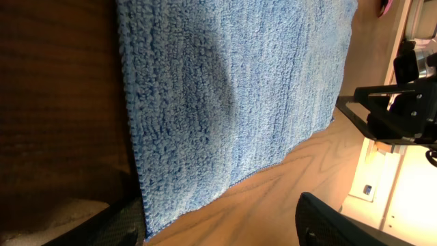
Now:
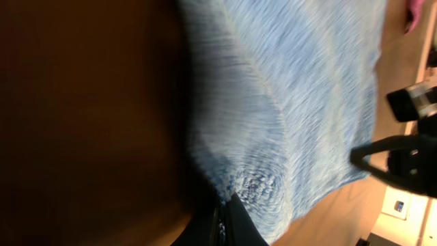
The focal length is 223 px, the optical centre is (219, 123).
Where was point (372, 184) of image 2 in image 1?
[343, 160]
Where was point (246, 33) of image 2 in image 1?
out of view
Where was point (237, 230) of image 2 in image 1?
on the gripper
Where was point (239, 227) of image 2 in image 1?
on the gripper
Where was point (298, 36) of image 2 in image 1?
out of view
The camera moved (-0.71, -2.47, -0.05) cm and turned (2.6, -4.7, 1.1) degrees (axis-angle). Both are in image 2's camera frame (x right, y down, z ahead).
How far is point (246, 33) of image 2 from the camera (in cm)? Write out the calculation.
Same point in image 1: out of view, so can't triangulate
Depth ≈ 9.8 cm
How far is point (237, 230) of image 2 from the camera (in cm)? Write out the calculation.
Same point in image 1: it moves with the camera, so can't triangulate
Depth ≈ 6.2 cm
